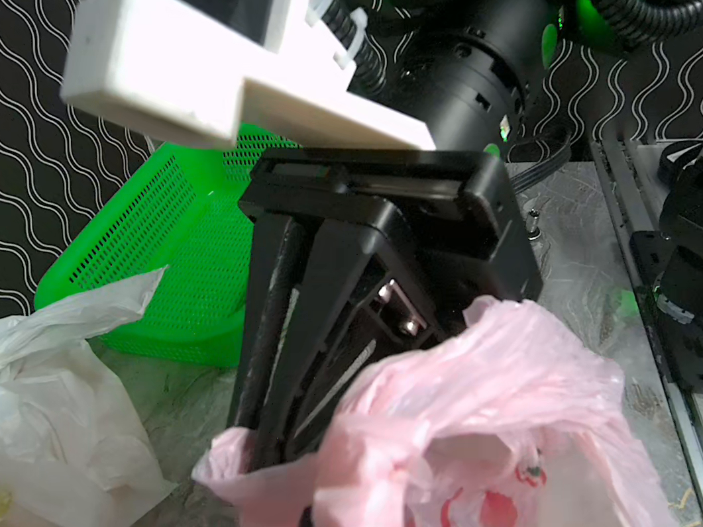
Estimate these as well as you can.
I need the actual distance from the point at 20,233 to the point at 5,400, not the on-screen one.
38.3 cm.
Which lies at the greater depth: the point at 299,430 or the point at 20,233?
The point at 20,233.
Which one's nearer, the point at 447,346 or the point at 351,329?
The point at 447,346.
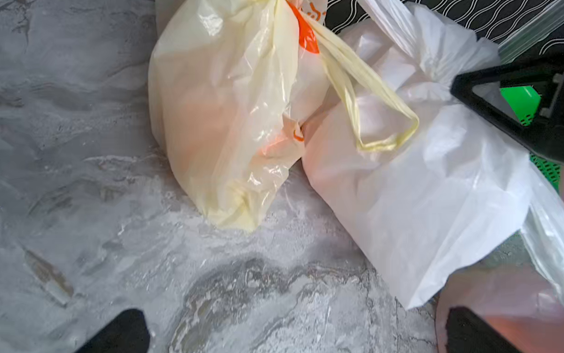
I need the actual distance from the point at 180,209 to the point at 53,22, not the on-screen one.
22.0 cm.
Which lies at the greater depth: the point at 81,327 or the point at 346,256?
The point at 346,256.
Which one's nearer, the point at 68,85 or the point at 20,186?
The point at 20,186.
